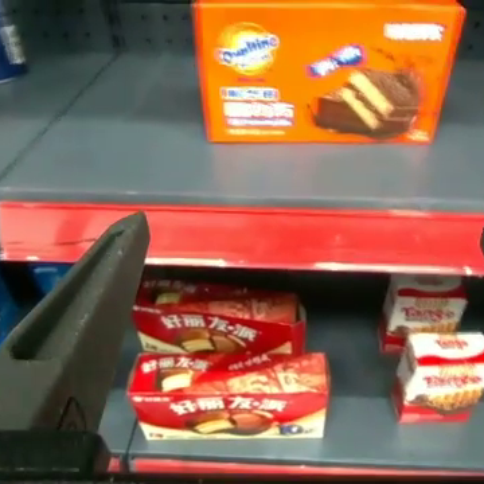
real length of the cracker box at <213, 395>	23 cm.
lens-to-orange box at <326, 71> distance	31 cm.
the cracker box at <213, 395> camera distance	51 cm.
